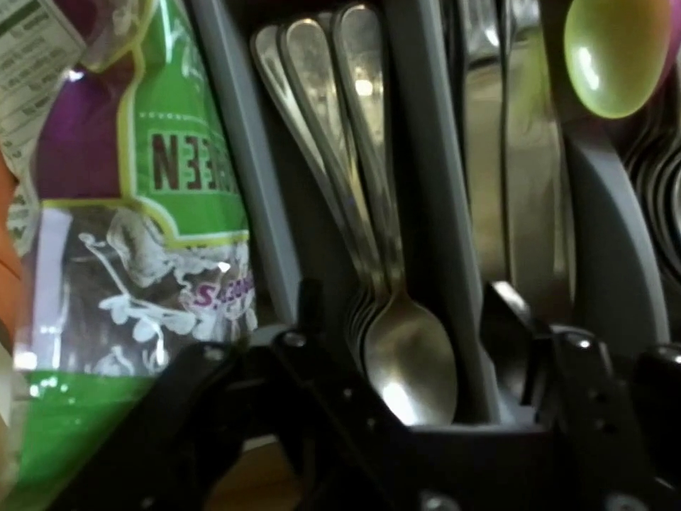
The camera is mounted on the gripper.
I'm trying to tell which is farther from the camera, the spot at pixel (42, 324) or the spot at pixel (318, 48).
the spot at pixel (318, 48)
dist the yellow-green spoon seen at (616, 61) to the spot at pixel (650, 239)?
6.8cm
What's the camera's distance to the yellow-green spoon seen at (616, 61)?
18.6cm
please estimate depth for the spot at pixel (425, 81)
17.5cm
Give me the depth of the spot at pixel (650, 239).
20.5cm
